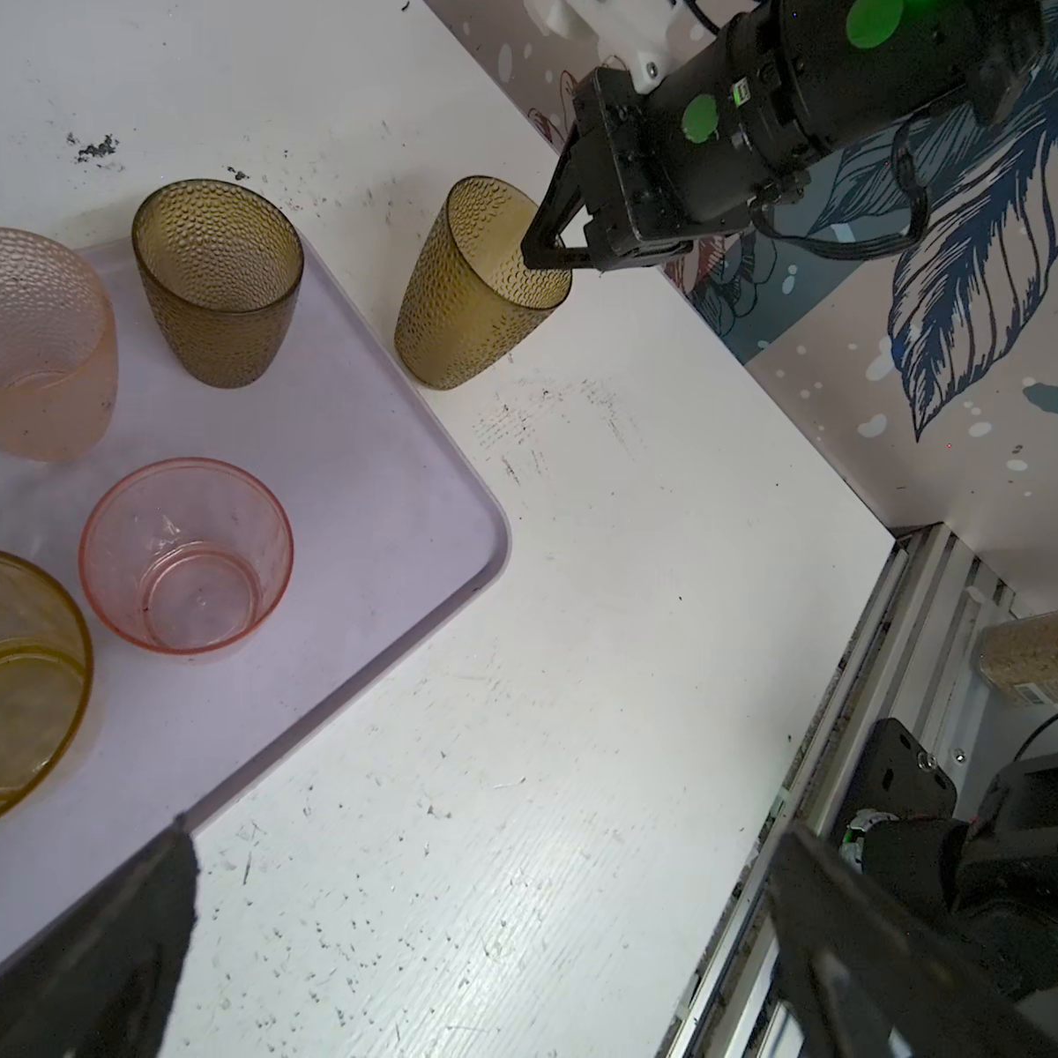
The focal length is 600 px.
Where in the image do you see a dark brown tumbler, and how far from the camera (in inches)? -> <478, 294>, 12in
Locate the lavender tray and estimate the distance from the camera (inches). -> <372, 439>, 14in
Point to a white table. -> <555, 642>
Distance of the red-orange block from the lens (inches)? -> Not visible.
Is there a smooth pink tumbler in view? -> Yep.
